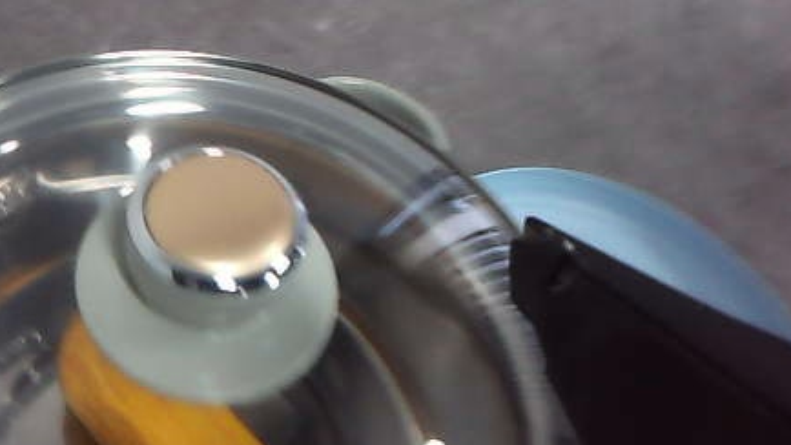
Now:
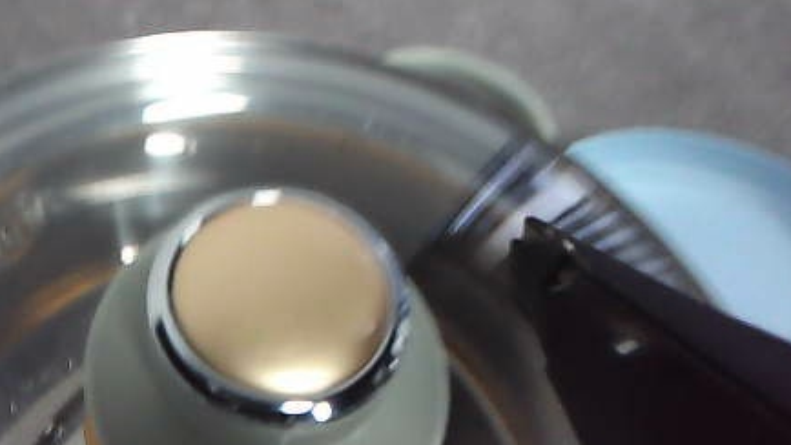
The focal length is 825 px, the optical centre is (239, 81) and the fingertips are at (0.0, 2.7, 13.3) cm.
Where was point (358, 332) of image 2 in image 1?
[274, 238]
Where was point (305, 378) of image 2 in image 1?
[237, 266]
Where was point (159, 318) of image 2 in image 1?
[137, 228]
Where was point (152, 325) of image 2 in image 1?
[131, 236]
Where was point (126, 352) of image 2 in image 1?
[107, 270]
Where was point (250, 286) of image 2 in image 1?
[202, 209]
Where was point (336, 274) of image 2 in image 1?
[262, 203]
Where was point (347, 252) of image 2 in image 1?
[270, 190]
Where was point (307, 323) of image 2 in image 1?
[240, 233]
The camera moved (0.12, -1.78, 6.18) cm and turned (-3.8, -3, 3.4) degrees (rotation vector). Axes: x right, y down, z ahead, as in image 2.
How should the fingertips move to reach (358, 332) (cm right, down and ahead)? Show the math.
Match in image 1: (274, 238)
Lens distortion: small
With the camera's turn undone = (274, 238) rotated by (3.8, 3, -3.4) degrees = (324, 179)
Parallax in y = 179 - 332 = -153 px
Pixels from centre = 179 - 81 = 98 px
Depth = (focal length × move down - pixels from centre × move ahead) / parallax = (825 × (-1.78) - 98 × 6.18) / (-153) = (-1468.5 - 605.64) / (-153) = -2074.14 / (-153) = 13.6 cm
Right of the camera = (x - centre x) × depth / focal length = (358 - 239) × 13.6 / 825 = 2.0 cm
Down from the camera = (y - centre y) × depth / focal length = (332 - 81) × 13.6 / 825 = 4.1 cm
From the fingertips = (right, down, depth) - fingertips = (2.0, 4.1, 13.6) - (0.0, 2.7, 13.3) = (2.0, 1.4, 0.3) cm
Between the fingers? maybe
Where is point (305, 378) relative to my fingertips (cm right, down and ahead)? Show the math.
Match in image 1: (237, 266)
Lens distortion: small
With the camera's turn undone = (237, 266) rotated by (3.8, 3, -3.4) degrees = (289, 208)
Parallax in y = 208 - 378 = -170 px
Pixels from centre = 208 - 81 = 127 px
Depth = (focal length × move down - pixels from centre × move ahead) / parallax = (825 × (-1.78) - 127 × 6.18) / (-170) = (-1468.5 - 784.86) / (-170) = -2253.36 / (-170) = 13.3 cm
Right of the camera = (x - centre x) × depth / focal length = (305 - 239) × 13.3 / 825 = 1.1 cm
Down from the camera = (y - centre y) × depth / focal length = (378 - 81) × 13.3 / 825 = 4.8 cm
From the fingertips = (right, down, depth) - fingertips = (1.1, 4.8, 13.3) - (0.0, 2.7, 13.3) = (1.1, 2.1, 0.0) cm
Between the fingers? no
